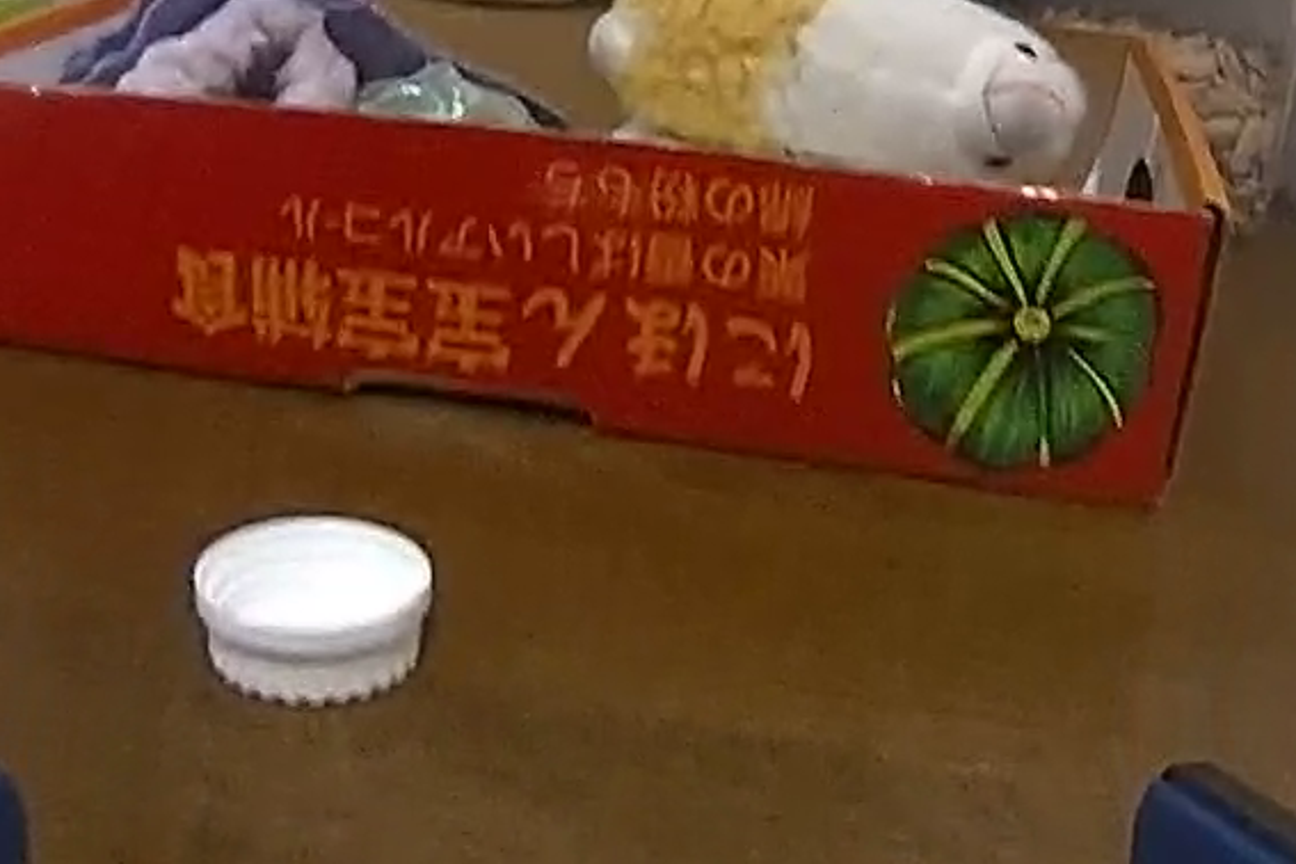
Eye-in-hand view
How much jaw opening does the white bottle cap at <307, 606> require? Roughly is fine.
4 cm.

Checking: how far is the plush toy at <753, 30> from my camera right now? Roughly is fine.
39 cm.

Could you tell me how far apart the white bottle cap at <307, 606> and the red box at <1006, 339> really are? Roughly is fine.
17 cm.

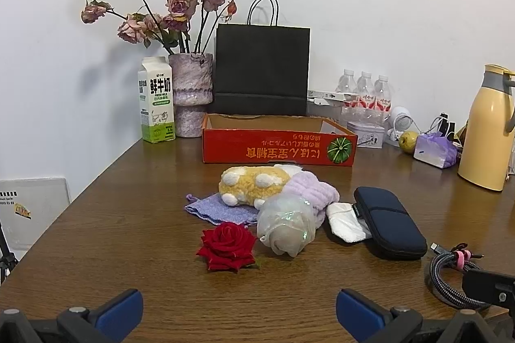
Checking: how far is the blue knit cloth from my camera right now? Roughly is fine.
40 cm.

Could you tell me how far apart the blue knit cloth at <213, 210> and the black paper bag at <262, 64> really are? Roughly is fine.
54 cm.

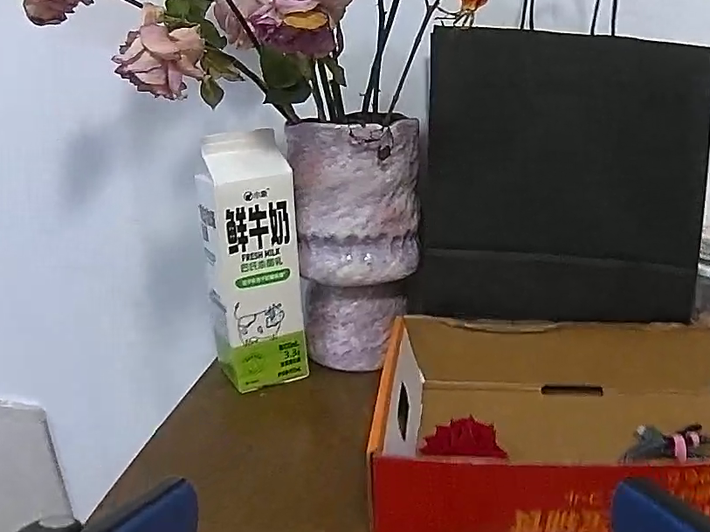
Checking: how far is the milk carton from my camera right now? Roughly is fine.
54 cm.

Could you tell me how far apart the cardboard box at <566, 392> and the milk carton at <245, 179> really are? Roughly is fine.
35 cm.

